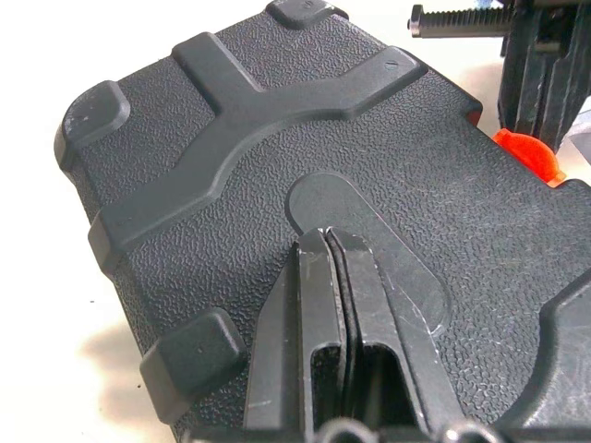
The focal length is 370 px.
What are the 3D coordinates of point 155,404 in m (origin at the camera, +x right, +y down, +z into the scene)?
(-0.036, 0.048, 0.096)

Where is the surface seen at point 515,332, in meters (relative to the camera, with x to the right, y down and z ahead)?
(0.056, 0.027, 0.090)

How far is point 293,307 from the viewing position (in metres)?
0.068

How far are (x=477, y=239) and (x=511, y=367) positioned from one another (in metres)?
0.036

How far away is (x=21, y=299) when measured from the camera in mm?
154

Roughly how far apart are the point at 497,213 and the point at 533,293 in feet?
0.084

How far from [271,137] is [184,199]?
3.8 centimetres

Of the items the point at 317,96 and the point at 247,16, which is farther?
the point at 247,16

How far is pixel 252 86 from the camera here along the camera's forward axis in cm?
14.3

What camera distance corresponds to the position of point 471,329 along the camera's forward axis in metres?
0.091

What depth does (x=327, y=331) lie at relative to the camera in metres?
0.061

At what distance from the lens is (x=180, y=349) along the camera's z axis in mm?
96

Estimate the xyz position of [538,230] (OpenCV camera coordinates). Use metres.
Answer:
(0.071, 0.002, 0.104)

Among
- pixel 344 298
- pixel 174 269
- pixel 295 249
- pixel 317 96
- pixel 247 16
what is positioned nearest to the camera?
pixel 344 298

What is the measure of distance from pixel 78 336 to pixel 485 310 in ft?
0.479

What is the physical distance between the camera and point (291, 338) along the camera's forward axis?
6.2 centimetres

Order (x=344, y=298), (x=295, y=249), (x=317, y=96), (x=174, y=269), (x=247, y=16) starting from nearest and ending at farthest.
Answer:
(x=344, y=298)
(x=295, y=249)
(x=174, y=269)
(x=317, y=96)
(x=247, y=16)

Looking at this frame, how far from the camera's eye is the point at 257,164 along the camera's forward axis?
4.99 inches

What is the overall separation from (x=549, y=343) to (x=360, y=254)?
2.02 inches

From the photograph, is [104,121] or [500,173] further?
[104,121]

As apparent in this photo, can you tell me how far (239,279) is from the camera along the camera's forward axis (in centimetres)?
10.5

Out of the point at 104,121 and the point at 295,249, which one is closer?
the point at 295,249

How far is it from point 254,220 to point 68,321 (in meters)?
0.095
